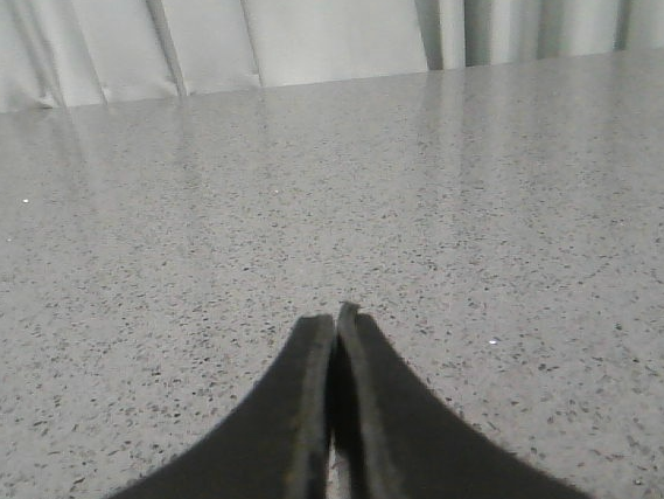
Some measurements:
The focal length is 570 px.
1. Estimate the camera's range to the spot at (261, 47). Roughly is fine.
Approximately 64cm.
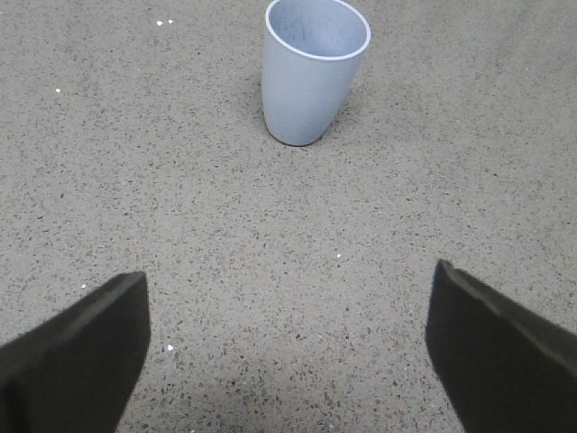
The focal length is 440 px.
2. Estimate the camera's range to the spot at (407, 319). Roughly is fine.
Approximately 31cm.
